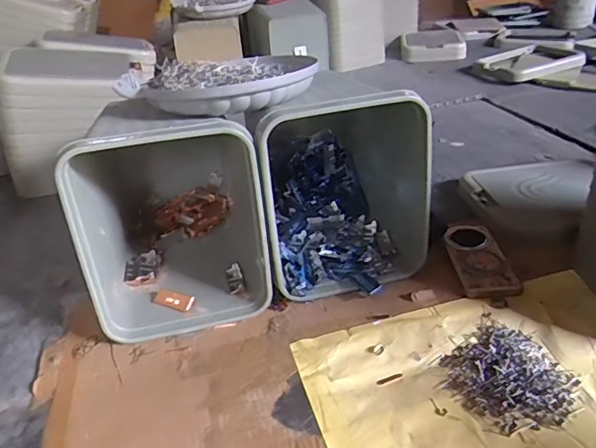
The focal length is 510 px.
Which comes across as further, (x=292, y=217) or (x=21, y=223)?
(x=21, y=223)

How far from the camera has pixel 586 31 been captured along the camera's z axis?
1.852 metres

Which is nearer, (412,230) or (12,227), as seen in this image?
(412,230)

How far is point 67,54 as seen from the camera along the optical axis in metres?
1.147

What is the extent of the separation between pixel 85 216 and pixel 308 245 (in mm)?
325

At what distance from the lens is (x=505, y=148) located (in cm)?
110.4

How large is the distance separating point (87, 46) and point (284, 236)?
2.337 feet

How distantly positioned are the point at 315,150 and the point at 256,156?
1.166 feet

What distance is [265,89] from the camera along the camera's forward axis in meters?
0.619

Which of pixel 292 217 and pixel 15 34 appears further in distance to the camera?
pixel 15 34

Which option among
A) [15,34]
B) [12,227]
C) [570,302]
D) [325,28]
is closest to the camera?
[570,302]

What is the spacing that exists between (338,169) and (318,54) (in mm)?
708

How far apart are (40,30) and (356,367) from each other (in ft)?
3.958

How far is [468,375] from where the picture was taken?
0.551 meters

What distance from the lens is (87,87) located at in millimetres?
928

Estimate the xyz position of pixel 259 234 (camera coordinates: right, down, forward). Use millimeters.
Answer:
(-46, 13, 623)

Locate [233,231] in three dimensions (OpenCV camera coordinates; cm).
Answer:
(-10.6, 1.3, 84.0)

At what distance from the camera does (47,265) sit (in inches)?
31.89

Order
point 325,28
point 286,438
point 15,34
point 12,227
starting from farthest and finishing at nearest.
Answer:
point 325,28
point 15,34
point 12,227
point 286,438

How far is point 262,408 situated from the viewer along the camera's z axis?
53.9 cm

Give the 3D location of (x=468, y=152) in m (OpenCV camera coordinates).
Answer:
(0.371, -0.155, 1.101)

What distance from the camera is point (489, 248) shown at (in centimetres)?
73.9

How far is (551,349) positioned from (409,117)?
0.325m
